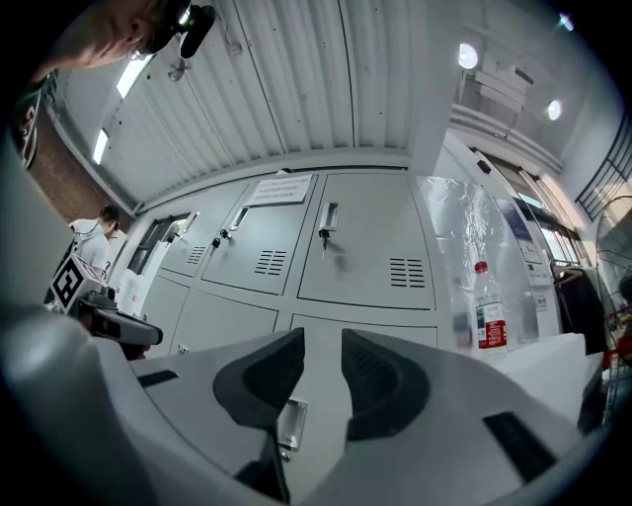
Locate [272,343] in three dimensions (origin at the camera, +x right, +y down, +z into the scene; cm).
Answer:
(-2.9, 5.3, 8.1)

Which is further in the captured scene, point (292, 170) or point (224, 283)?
point (292, 170)

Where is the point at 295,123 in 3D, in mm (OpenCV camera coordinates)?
(-231, -1256, 1126)

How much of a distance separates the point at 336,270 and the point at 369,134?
4.908ft

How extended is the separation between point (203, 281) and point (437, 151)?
64.92 inches

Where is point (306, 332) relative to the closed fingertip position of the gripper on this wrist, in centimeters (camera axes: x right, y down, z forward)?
(-1.7, 8.1, 13.8)

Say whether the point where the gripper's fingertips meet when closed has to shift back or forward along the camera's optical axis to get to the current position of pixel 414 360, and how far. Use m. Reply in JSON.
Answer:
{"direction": "back", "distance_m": 0.052}

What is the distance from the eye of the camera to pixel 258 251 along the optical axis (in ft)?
1.16

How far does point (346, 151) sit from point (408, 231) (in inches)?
52.09

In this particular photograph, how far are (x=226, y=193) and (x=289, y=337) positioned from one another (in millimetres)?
677

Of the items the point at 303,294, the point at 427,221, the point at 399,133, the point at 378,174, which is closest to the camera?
the point at 303,294

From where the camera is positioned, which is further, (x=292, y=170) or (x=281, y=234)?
(x=292, y=170)

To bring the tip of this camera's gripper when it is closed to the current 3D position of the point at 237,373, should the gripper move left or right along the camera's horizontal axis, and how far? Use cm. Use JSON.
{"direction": "left", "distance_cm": 2.8}

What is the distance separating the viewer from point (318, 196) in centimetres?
42.2

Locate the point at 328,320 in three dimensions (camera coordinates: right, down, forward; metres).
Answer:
(0.014, 0.113, 0.250)

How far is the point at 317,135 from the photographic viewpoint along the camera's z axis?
122.9 centimetres

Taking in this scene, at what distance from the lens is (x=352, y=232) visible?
33.5cm

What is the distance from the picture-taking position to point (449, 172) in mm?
1108

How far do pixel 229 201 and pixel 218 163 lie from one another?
5.782 ft

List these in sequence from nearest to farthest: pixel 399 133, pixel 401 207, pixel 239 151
pixel 401 207, pixel 399 133, pixel 239 151

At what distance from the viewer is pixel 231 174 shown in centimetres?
150.7

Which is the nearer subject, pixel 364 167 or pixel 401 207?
pixel 401 207

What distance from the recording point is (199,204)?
566 mm

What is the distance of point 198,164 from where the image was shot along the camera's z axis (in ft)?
5.13

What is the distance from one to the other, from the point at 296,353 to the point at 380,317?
190 millimetres

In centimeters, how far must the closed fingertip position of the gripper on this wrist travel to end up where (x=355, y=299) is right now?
17.1

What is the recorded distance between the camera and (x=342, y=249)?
12.49 inches
